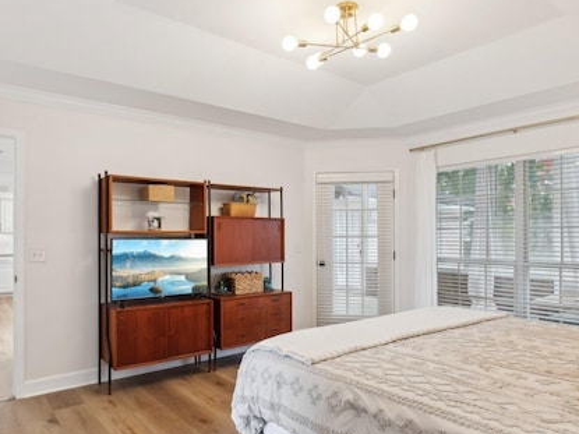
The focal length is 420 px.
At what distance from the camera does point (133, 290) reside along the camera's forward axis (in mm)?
3480

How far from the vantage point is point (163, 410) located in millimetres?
2932

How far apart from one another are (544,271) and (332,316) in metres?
2.23

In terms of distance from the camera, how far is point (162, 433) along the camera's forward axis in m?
2.59

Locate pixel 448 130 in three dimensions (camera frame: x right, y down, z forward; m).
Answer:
(1.72, -0.93, 4.89)

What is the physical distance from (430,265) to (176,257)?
282 centimetres

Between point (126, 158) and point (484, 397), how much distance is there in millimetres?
3380

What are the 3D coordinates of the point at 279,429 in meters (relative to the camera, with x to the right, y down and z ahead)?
(-0.05, 1.03, 1.97)

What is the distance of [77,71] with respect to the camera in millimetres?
3043

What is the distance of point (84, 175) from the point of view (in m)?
3.55

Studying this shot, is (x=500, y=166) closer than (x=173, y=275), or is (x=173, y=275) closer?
(x=173, y=275)

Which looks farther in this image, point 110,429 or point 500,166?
point 500,166

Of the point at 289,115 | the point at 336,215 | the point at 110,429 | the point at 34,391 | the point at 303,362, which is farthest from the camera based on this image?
the point at 336,215

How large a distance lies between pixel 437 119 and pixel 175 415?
3748 millimetres

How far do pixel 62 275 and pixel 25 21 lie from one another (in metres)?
1.93

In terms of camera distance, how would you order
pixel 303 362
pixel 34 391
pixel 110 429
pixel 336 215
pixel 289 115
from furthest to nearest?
pixel 336 215, pixel 289 115, pixel 34 391, pixel 110 429, pixel 303 362

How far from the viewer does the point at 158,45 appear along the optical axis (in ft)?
10.0

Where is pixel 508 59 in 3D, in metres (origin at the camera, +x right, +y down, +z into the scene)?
(1.71, -1.23, 3.61)

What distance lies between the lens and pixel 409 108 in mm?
4428

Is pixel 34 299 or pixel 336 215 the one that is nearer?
pixel 34 299

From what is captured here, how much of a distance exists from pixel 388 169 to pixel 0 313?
6.37 metres

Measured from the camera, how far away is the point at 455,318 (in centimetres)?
294

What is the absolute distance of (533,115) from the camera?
427 cm
